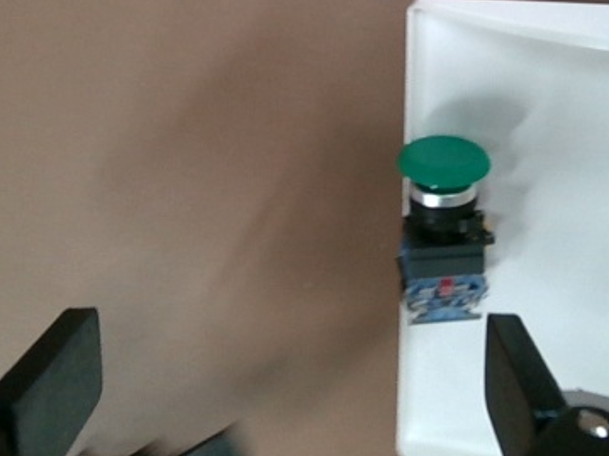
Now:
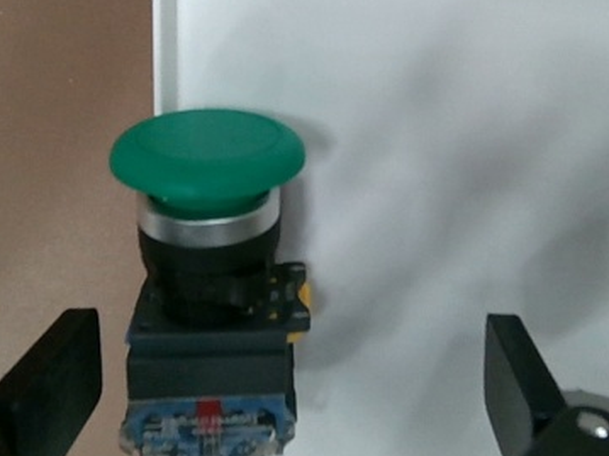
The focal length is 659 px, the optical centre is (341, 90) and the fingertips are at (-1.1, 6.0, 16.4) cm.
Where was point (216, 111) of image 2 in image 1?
[442, 137]
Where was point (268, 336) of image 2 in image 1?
[474, 247]
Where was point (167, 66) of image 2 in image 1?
[413, 111]
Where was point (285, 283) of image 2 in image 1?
[479, 220]
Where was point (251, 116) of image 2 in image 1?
[459, 140]
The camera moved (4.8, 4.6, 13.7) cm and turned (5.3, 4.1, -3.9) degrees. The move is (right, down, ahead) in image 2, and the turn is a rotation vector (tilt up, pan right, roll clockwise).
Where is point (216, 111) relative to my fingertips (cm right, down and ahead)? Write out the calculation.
In image 1: (442, 137)
Lens distortion: small
Without the rotation = (442, 137) rotated by (-5.3, -4.1, 3.9) degrees = (390, 203)
Disparity in x = 390 - 216 = 174 px
Pixels from centre = 390 - 341 = 49 px
Depth = (focal length * move right - pixels from centre * move ahead) / disparity = (659 * 4.8 - 49 * 13.7) / 174 = (3163.2 - 671.3) / 174 = 2491.9 / 174 = 14.3 cm
Right of the camera = (x - centre x) * depth / focal length = (216 - 341) * 14.3 / 659 = -2.7 cm
Down from the camera = (y - centre y) * depth / focal length = (111 - 90) * 14.3 / 659 = 0.5 cm
Offset = (right, down, depth) - fingertips = (-2.7, 0.5, 14.3) - (-1.1, 6.0, 16.4) = (-1.6, -5.5, -2.1) cm
Between the fingers? no
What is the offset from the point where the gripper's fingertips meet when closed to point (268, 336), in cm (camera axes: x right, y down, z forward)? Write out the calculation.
In image 1: (474, 247)
Lens distortion: small
Without the rotation = (474, 247) rotated by (-5.3, -4.1, 3.9) degrees = (415, 318)
Disparity in x = 415 - 268 = 147 px
Pixels from centre = 415 - 341 = 74 px
Depth = (focal length * move right - pixels from centre * move ahead) / disparity = (659 * 4.8 - 74 * 13.7) / 147 = (3163.2 - 1013.8) / 147 = 2149.4 / 147 = 14.6 cm
Right of the camera = (x - centre x) * depth / focal length = (268 - 341) * 14.6 / 659 = -1.6 cm
Down from the camera = (y - centre y) * depth / focal length = (336 - 90) * 14.6 / 659 = 5.5 cm
Offset = (right, down, depth) - fingertips = (-1.6, 5.5, 14.6) - (-1.1, 6.0, 16.4) = (-0.5, -0.5, -1.8) cm
Between the fingers? yes
